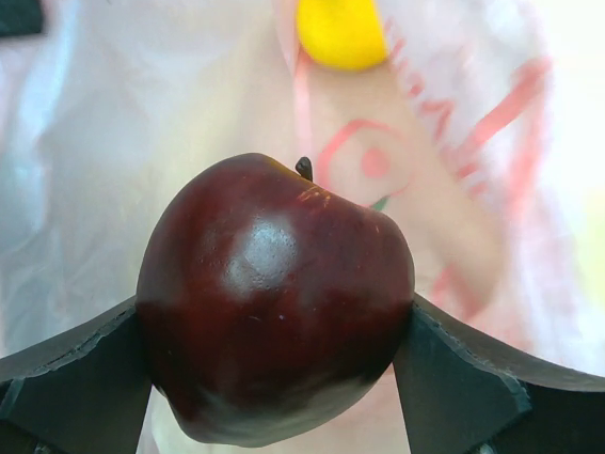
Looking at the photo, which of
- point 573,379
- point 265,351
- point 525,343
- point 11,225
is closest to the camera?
point 573,379

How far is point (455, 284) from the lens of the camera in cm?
22.9

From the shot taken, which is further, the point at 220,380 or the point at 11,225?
the point at 11,225

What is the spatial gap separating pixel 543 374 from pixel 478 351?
16 millimetres

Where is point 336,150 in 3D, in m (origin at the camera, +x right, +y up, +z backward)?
(0.021, 0.049, -0.272)

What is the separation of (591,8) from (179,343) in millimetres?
294

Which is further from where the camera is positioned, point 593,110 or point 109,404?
point 593,110

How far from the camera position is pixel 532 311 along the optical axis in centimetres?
21.6

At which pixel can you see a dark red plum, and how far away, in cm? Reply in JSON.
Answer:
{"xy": [272, 297], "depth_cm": 9.5}

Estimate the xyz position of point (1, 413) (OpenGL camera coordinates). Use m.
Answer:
(-0.047, -0.029, -0.063)

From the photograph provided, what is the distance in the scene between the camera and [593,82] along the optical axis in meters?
0.240

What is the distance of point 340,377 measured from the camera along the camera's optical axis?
4.09 inches

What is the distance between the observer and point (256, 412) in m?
0.103

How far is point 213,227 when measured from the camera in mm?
101

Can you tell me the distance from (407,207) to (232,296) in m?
0.175

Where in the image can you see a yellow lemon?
[339, 25]

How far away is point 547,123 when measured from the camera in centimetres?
24.2

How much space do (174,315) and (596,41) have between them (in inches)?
10.93

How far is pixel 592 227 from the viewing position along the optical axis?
22.0cm
